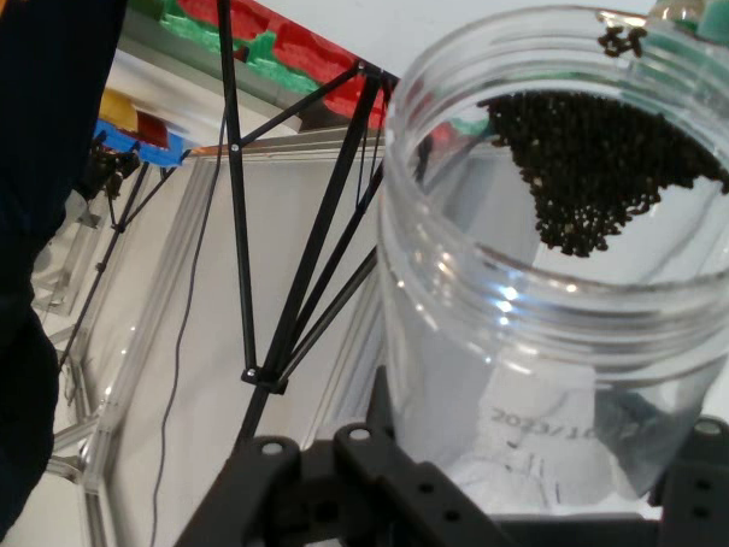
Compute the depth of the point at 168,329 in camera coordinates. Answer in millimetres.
Approx. 2192 mm.

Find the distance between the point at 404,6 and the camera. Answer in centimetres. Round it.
Approx. 63 cm.

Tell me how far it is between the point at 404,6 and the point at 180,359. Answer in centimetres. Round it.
Approx. 154 cm.

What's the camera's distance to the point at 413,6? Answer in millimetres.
Approx. 623 mm.

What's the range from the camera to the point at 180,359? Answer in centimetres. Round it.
Approx. 200 cm.

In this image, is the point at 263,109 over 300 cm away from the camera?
No.

